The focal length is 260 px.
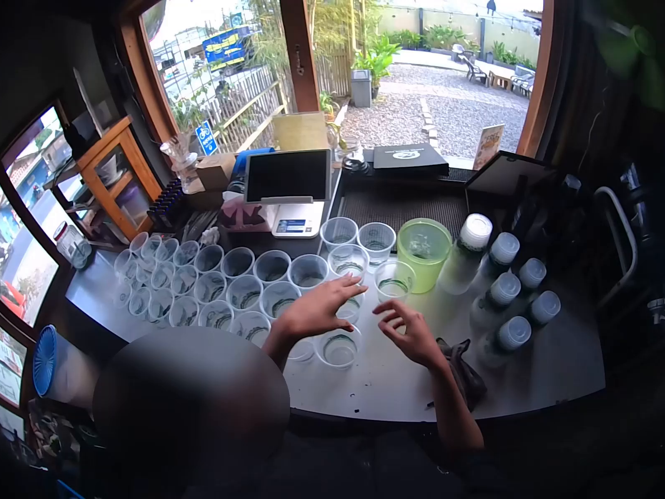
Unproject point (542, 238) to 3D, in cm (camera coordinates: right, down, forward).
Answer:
(57.0, -2.4, 52.3)

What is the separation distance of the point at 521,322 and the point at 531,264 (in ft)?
0.493

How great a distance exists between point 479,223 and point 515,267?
29.4cm

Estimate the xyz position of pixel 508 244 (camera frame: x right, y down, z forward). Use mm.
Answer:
(378, -8, 456)

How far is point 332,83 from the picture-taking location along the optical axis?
3619 mm

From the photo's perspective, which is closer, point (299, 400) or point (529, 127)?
point (299, 400)

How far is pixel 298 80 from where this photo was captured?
26.26 inches

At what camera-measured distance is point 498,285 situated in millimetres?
435

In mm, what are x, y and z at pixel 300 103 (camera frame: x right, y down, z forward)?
(-110, -478, 738)

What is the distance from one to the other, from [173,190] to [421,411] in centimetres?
106.4

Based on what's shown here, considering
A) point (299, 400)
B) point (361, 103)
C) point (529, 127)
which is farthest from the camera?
point (361, 103)

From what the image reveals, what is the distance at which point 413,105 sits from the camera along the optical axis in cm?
375.5

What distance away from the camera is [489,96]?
415.1 centimetres

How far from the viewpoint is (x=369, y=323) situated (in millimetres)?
547

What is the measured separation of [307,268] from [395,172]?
463mm

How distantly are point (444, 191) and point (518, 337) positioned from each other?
53.7 cm

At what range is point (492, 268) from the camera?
1.678ft

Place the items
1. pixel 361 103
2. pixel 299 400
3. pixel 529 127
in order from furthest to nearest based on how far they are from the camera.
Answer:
pixel 361 103 → pixel 529 127 → pixel 299 400

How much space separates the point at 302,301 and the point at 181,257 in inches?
20.45

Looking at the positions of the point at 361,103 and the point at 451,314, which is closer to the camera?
the point at 451,314

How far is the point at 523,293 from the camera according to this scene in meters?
0.488

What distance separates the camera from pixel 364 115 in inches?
142.00

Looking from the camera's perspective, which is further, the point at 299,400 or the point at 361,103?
the point at 361,103
